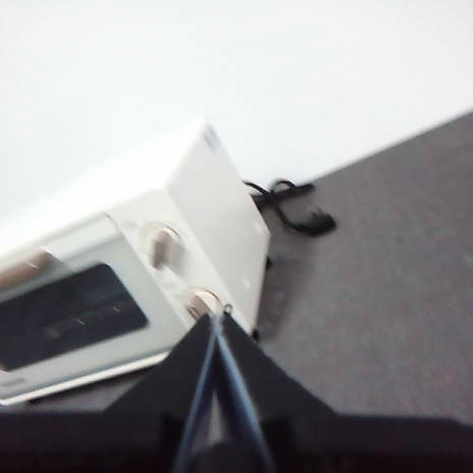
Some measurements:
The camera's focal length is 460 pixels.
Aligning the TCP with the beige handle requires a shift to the left.
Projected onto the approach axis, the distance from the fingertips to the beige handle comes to 28.8 cm.
